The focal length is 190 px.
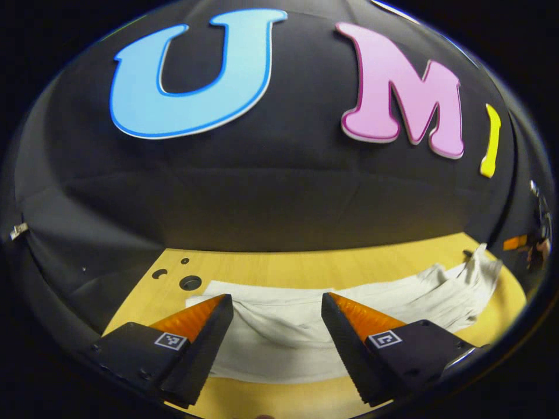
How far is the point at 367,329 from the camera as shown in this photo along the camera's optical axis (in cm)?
7.8

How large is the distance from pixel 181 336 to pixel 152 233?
0.426 metres

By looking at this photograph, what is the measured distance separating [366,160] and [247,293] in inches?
13.65

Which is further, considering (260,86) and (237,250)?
(237,250)

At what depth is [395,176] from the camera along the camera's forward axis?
298 millimetres

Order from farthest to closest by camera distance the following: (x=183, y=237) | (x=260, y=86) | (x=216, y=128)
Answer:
(x=183, y=237) → (x=216, y=128) → (x=260, y=86)

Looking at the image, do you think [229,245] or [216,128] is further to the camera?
[229,245]

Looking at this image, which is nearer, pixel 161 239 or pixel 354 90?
pixel 354 90

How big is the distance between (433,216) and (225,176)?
1.678 ft

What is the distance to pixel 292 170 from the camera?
11.48 inches

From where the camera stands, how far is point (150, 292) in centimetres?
29.9

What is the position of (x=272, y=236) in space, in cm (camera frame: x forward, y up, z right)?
(39.8, -6.6, -1.6)

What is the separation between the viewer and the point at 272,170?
0.956ft

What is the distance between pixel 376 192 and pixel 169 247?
0.528 metres

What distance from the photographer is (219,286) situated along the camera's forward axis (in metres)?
0.335

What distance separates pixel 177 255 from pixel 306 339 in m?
0.397

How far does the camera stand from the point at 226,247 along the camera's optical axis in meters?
0.426

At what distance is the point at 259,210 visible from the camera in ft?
1.140

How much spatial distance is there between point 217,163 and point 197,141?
53mm

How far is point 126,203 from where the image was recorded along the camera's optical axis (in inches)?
12.46

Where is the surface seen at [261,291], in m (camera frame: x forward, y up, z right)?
(0.324, -0.178, -0.033)

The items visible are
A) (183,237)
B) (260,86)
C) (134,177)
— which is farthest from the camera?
(183,237)

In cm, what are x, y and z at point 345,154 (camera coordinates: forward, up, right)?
(27.5, 10.0, 10.5)
